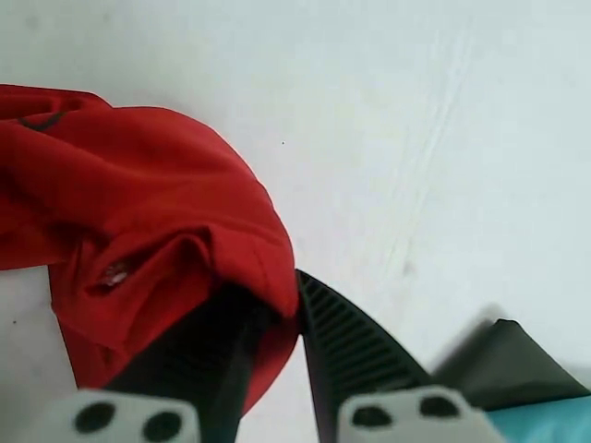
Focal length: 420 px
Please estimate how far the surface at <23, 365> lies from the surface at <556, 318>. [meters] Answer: Approximately 0.293 m.
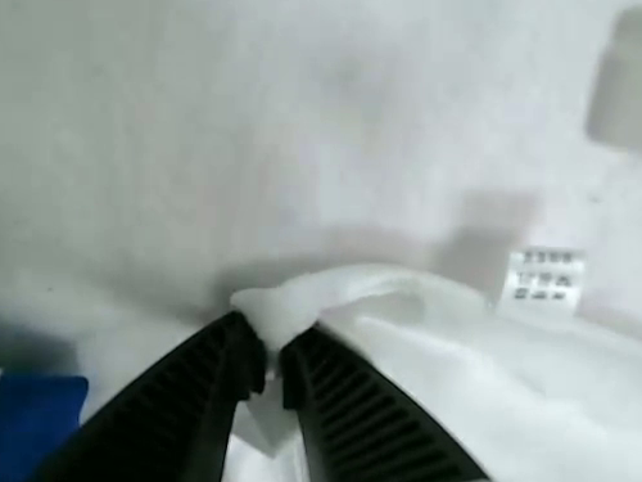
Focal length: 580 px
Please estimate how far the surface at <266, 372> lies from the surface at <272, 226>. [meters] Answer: Approximately 0.034 m.
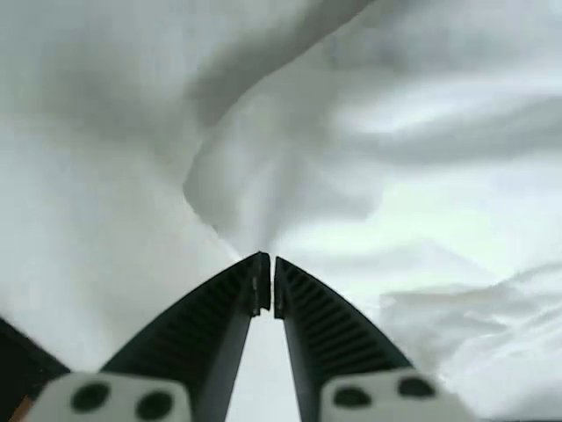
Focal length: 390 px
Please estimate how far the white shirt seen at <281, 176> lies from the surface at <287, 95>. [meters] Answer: Approximately 0.036 m.
